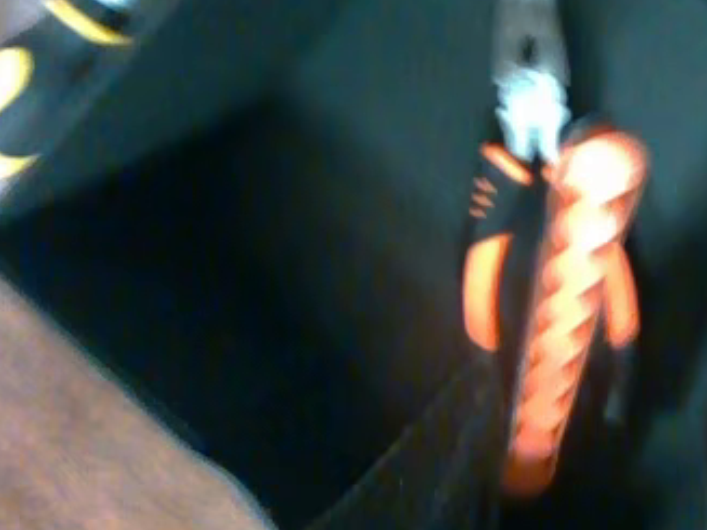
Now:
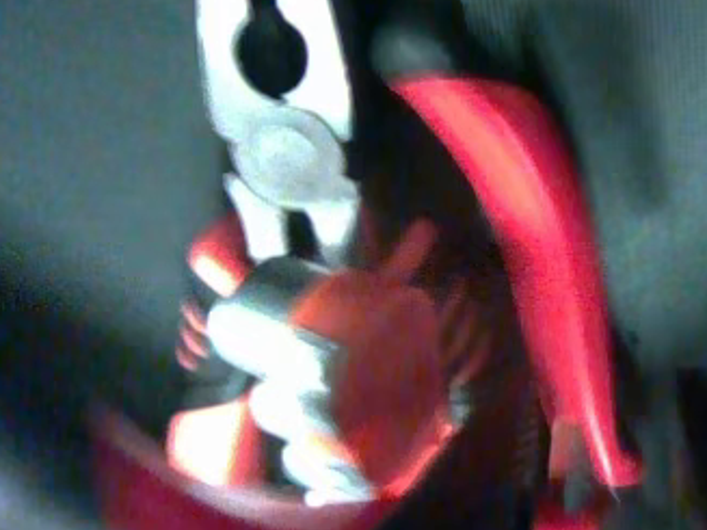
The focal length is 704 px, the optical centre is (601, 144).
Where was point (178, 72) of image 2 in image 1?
[473, 67]
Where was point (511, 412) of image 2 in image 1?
on the gripper
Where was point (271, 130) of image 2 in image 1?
[521, 87]
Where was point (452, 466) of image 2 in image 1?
on the gripper
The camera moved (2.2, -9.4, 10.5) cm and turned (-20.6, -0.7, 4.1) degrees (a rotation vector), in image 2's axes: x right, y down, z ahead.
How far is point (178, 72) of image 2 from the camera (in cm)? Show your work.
In image 1: (473, 67)
Lens distortion: small
With the camera's turn undone = (473, 67) rotated by (20.6, 0.7, -4.1) degrees = (453, -201)
Disparity in x = 453 - 178 = 275 px
Pixels from centre = 453 - 601 = -148 px
Depth = (focal length * move right - pixels from centre * move ahead) / disparity = (704 * 2.2 - (-148) * 10.5) / 275 = (1548.8 - (-1554)) / 275 = 3102.8 / 275 = 11.3 cm
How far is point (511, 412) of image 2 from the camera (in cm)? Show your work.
In image 1: it moves with the camera, so can't triangulate
Estimated depth ~ 7.7 cm
